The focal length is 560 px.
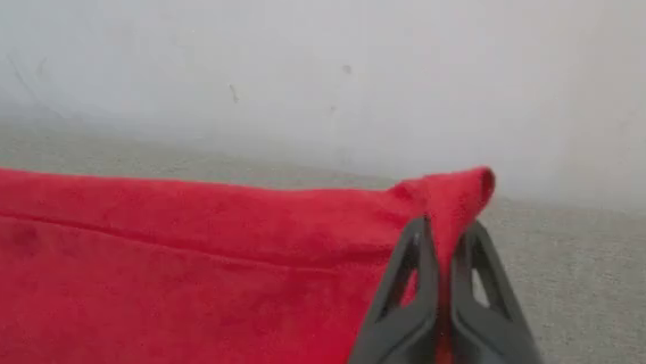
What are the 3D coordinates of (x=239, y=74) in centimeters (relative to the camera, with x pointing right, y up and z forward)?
(-8.4, 11.1, 60.6)

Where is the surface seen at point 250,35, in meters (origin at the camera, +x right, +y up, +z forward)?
(-0.069, 0.143, 0.570)

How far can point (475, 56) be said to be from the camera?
49.5 centimetres

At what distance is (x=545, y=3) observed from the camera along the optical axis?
44.3 centimetres

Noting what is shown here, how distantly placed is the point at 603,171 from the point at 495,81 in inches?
5.74

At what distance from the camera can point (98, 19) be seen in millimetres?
626

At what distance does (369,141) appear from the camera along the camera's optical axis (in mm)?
601

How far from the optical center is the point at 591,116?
1.602 feet

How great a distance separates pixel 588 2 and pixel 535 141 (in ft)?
0.487

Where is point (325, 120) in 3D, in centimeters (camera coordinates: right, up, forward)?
(0.3, 6.5, 60.3)

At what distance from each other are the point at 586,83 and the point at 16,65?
62.4cm

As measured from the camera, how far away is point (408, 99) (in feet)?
1.804

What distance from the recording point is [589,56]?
455mm

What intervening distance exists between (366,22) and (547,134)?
0.204 meters

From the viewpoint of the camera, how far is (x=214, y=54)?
1.972ft

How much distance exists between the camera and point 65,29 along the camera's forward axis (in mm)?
650
